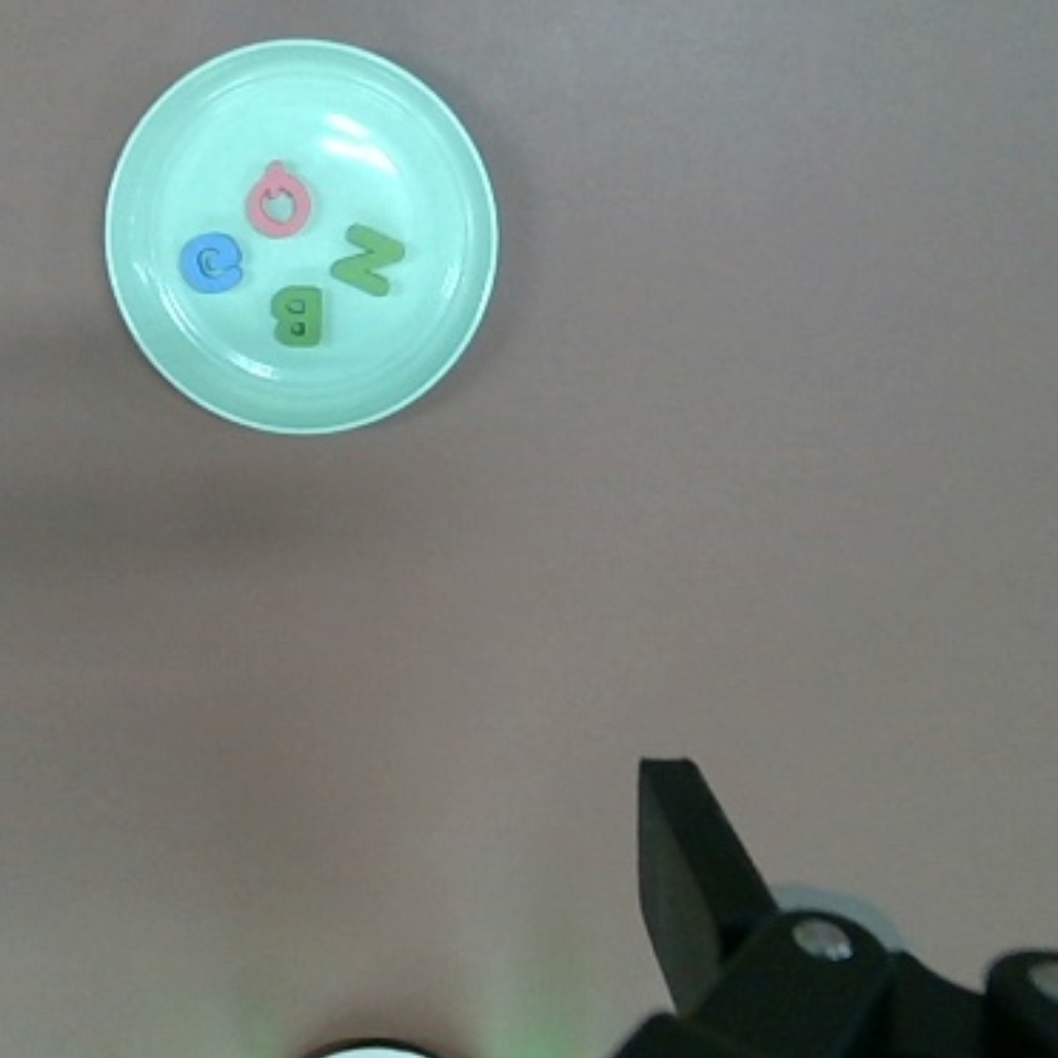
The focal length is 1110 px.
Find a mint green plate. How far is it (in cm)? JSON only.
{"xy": [300, 203], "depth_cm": 57.4}
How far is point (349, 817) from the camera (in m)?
0.645
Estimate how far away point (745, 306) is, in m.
0.581
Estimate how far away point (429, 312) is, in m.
0.580
